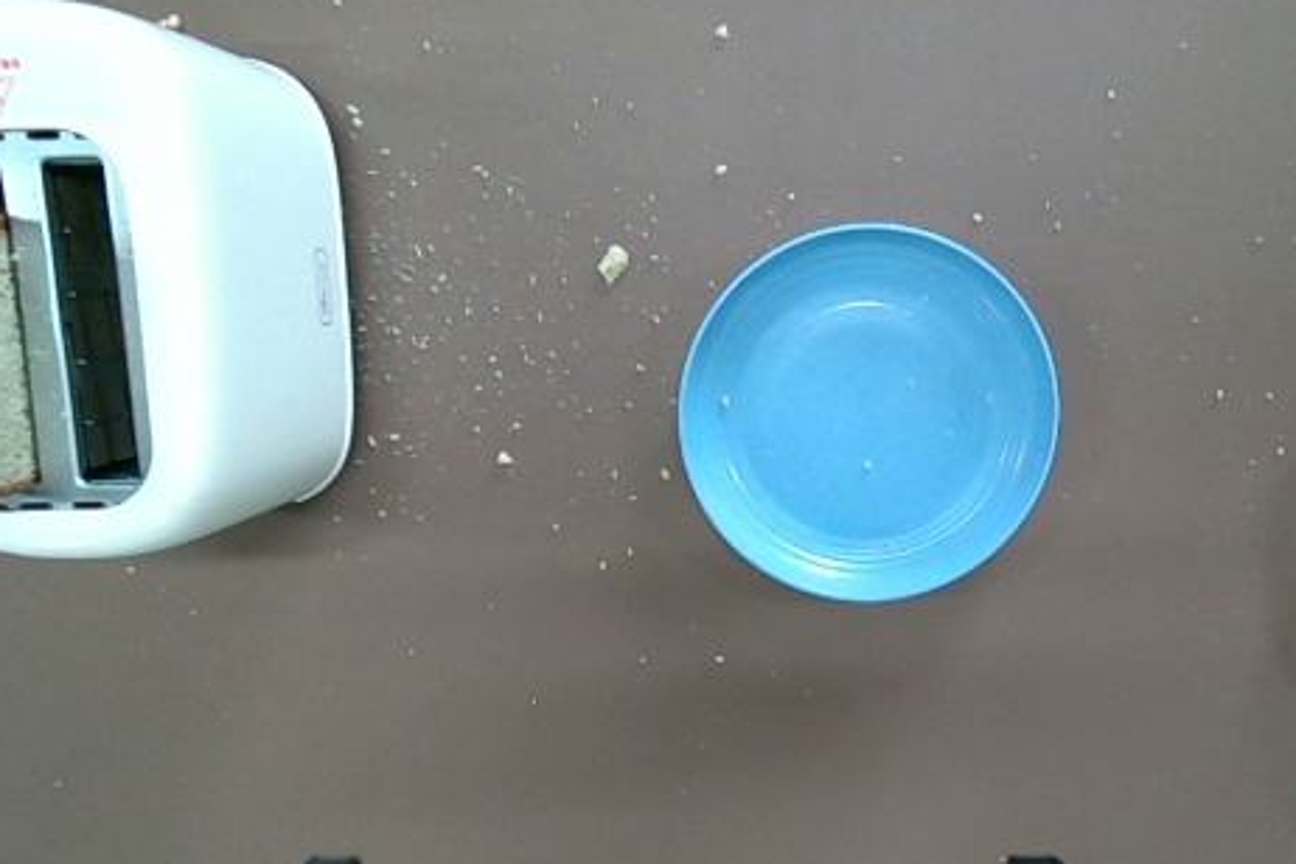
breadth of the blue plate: 7.8 in.
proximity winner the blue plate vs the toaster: The toaster.
